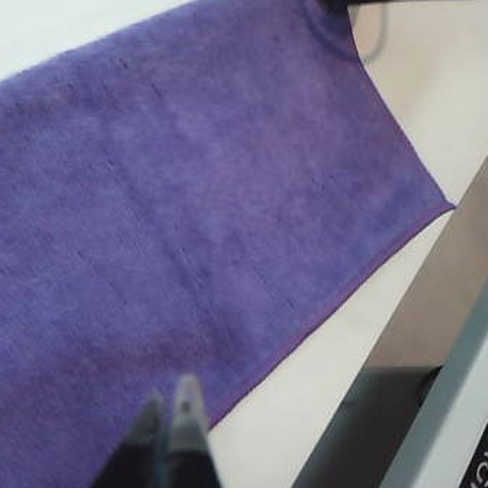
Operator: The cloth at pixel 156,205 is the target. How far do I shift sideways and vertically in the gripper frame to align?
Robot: Left by 22 millimeters, down by 60 millimeters.
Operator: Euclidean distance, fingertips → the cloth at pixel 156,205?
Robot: 165 millimeters.
